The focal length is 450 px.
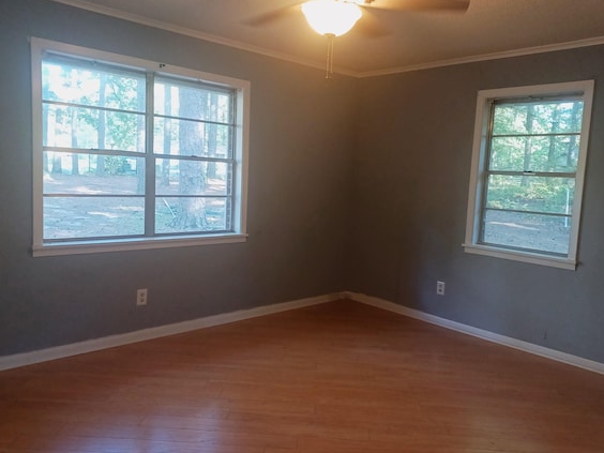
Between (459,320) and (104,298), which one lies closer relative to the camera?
(104,298)

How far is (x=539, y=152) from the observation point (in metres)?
3.52

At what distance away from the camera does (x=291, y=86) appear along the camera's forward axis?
4085 mm

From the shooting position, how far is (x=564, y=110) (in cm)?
337

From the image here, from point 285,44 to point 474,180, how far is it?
197 centimetres

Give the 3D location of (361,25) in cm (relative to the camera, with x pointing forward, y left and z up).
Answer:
(303, -41, 138)

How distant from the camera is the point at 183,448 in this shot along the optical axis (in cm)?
220

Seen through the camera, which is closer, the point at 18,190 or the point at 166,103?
the point at 18,190

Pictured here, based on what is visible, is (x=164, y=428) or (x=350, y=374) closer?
(x=164, y=428)

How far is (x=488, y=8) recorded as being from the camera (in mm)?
2620

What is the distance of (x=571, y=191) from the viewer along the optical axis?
132 inches

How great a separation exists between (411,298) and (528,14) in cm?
261

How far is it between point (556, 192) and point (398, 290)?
5.52ft

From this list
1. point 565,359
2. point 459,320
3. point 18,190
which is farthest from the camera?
point 459,320

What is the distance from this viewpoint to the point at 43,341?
9.98 ft

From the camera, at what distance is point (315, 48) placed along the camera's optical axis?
3.75 metres

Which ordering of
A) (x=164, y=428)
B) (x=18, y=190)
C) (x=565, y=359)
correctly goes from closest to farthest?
(x=164, y=428) < (x=18, y=190) < (x=565, y=359)

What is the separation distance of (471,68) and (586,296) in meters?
2.03

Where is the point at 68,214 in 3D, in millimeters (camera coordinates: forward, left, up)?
(3130, 1624, 83)

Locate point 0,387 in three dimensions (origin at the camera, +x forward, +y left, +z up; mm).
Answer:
(2691, 1780, -948)

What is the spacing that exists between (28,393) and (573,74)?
418 cm

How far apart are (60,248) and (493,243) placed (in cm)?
336

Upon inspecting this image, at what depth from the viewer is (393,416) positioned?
256 centimetres
